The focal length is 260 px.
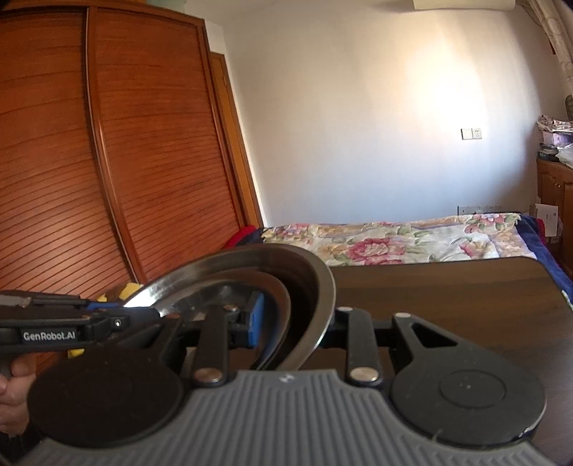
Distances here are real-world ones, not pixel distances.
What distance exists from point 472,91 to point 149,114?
2.099 m

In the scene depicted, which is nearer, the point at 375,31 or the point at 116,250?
the point at 116,250

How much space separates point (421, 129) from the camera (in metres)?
1.713

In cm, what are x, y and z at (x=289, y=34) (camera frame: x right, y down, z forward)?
(1.6, -175.2, 183.0)

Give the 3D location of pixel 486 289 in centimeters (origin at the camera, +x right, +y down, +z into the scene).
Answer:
(29.2, 8.0, 30.4)

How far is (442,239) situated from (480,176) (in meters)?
1.068

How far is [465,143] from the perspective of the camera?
1.587m

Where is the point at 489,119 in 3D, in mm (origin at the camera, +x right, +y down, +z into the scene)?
(1512, -871, 1414)

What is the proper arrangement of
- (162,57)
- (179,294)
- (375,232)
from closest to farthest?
(179,294)
(162,57)
(375,232)

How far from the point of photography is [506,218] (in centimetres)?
98.8

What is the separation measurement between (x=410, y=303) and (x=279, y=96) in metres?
2.206

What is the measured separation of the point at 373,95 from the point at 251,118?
1127mm

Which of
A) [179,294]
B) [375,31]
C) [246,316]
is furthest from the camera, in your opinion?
[375,31]

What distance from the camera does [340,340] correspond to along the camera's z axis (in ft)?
0.311

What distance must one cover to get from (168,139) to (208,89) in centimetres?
43.1

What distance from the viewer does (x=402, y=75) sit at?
1.613m

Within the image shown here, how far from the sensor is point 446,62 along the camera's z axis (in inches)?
55.40

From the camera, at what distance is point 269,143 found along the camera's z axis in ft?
7.577

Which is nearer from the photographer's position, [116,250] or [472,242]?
[116,250]

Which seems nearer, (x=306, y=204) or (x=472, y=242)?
(x=472, y=242)

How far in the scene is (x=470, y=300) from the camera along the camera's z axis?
0.298 meters

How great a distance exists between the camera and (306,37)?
70.27 inches

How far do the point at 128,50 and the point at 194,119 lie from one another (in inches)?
19.85
